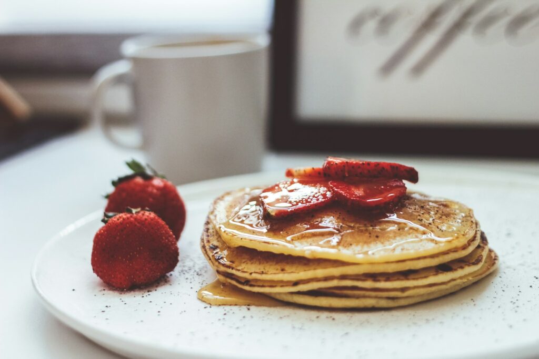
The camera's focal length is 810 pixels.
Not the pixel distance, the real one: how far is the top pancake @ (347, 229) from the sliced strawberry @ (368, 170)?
0.030m

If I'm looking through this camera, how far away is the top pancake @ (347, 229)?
0.310m

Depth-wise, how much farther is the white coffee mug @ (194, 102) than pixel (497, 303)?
0.151m

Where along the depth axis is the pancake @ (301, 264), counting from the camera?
0.304m

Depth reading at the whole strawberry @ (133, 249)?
0.316m

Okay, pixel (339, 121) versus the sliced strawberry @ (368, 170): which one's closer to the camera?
The sliced strawberry @ (368, 170)

